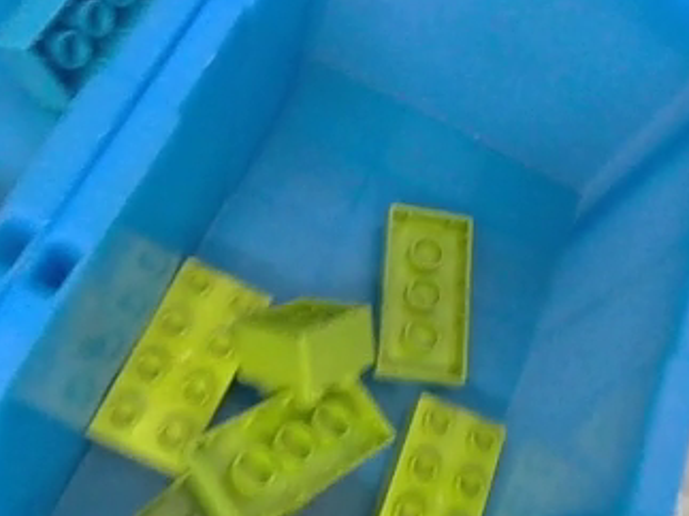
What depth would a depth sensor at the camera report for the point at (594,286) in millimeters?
278 mm
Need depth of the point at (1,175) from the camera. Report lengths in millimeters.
298 mm
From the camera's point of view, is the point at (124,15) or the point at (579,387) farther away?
The point at (124,15)
